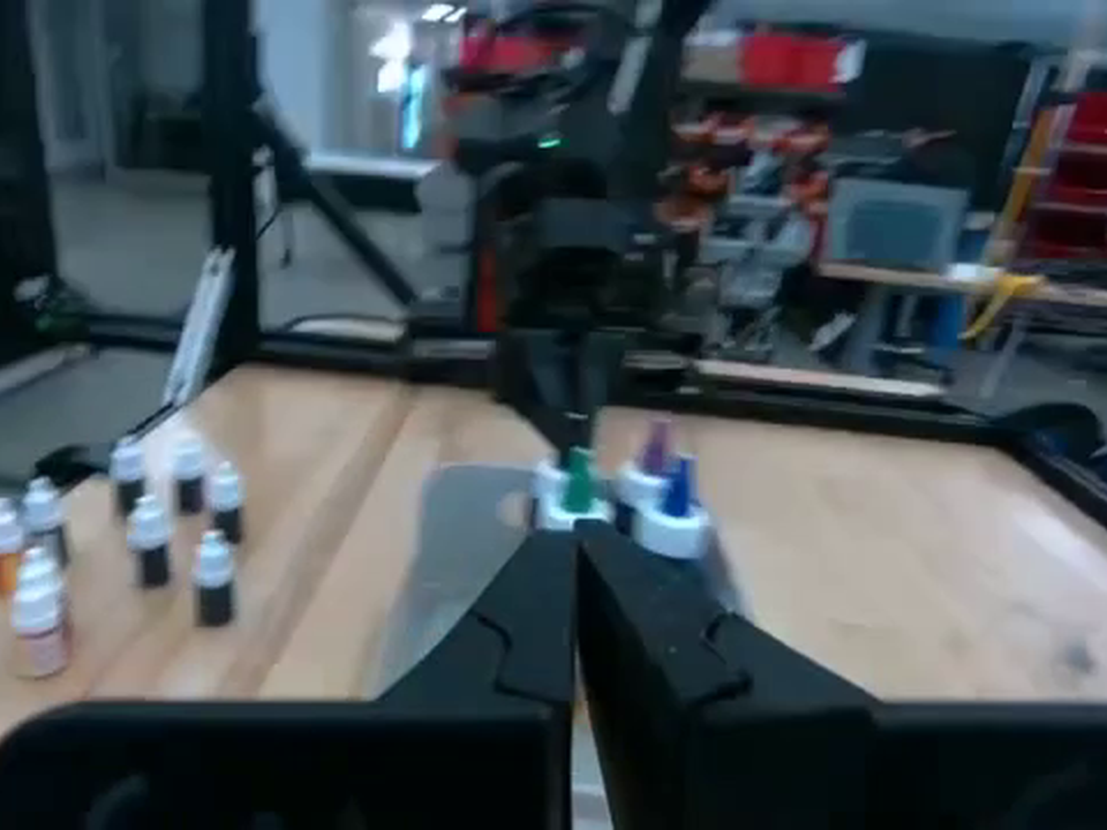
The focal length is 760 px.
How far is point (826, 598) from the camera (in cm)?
44.2
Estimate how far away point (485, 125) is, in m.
0.433
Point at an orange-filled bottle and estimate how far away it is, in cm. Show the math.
Position in the image: (1, 531)
Opposite edges: (2, 499), (2, 598)
Size in the image = 598 − 499 = 99 px
Physical size ≈ 5.0 cm
Depth = focal length × physical size / size in the image = 760 × 5.0 / 99 = 38.4 cm
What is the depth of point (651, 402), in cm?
70.0
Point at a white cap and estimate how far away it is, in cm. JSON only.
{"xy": [215, 561], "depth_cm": 35.9}
